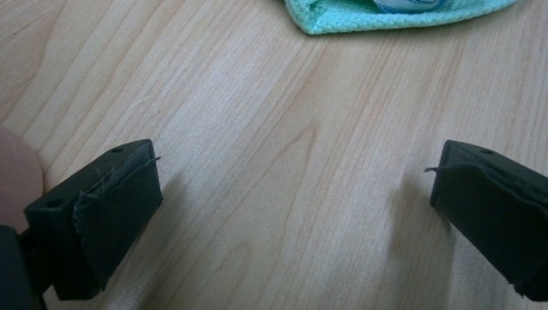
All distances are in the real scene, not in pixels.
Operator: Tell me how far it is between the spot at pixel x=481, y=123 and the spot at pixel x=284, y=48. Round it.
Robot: Close to 0.08 m.
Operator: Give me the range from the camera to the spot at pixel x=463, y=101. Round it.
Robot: It's 0.11 m away.
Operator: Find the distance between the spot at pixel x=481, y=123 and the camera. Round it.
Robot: I'd estimate 0.11 m.
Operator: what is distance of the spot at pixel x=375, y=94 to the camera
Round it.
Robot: Looks like 0.11 m.
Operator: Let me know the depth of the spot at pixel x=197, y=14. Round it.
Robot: Maybe 0.13 m.
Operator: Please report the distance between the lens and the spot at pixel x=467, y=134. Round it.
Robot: Roughly 0.11 m.
